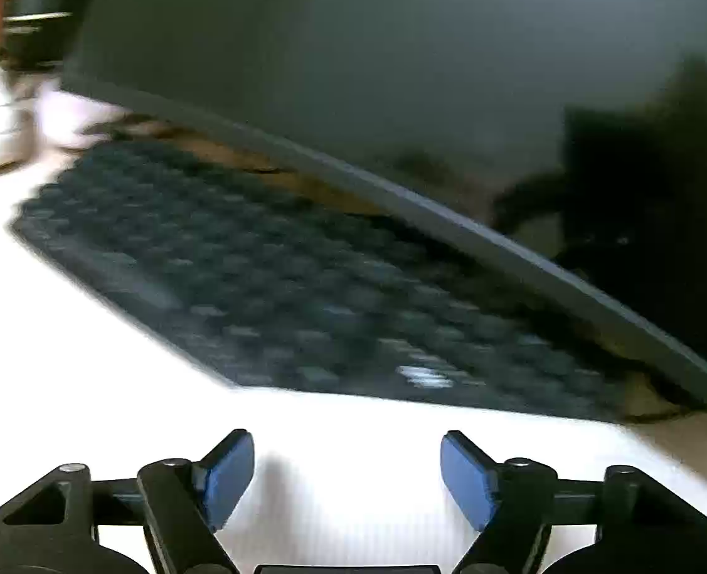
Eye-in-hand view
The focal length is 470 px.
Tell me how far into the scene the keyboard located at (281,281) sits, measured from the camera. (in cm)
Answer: around 28.0 cm
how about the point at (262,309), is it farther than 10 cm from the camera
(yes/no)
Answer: yes
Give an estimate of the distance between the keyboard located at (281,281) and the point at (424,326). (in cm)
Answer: around 8.8 cm
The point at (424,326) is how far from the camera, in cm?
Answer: around 26.6 cm
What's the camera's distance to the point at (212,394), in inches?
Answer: around 9.5 in
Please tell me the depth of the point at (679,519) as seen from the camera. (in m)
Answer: around 0.069 m
